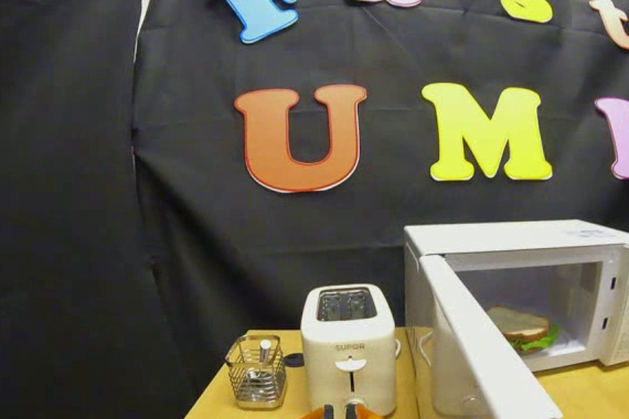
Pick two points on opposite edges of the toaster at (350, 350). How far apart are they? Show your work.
True size ≈ 11.7 cm
Opposite edges: (304, 350), (398, 350)
Size in pixels = 398 - 304 = 94 px
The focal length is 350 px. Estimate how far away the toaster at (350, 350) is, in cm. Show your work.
Distance = focal length · true size / size in pixels = 350 · 11.7 / 94 = 43.6 cm
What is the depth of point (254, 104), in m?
0.733
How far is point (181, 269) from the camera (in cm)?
77.1
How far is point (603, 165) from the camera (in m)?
0.790
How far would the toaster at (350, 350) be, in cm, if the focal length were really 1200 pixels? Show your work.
Distance = focal length · true size / size in pixels = 1200 · 11.7 / 94 = 149.4 cm
